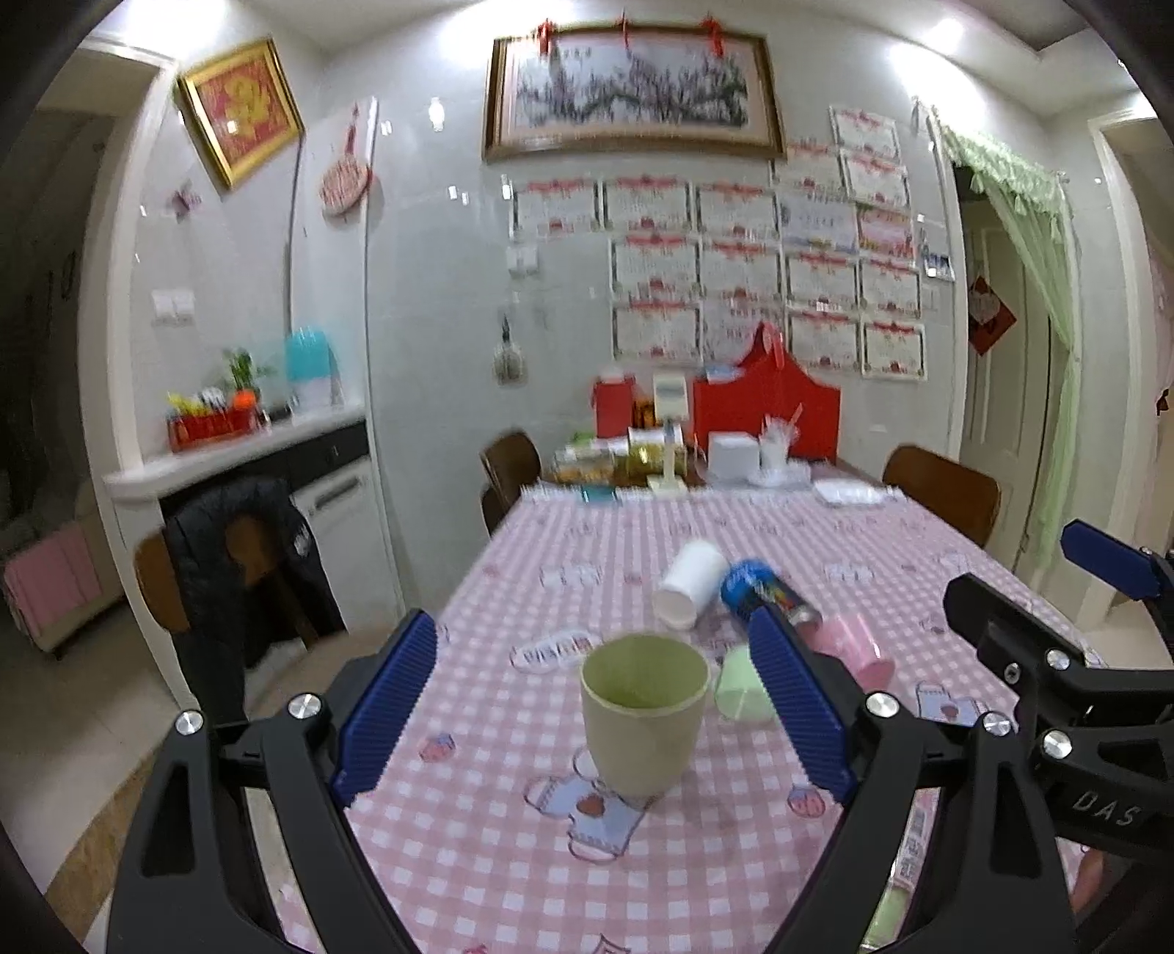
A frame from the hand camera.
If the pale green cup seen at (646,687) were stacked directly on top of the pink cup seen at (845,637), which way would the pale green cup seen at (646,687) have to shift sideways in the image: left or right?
Right.
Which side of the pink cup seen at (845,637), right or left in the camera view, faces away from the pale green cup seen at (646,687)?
Right.
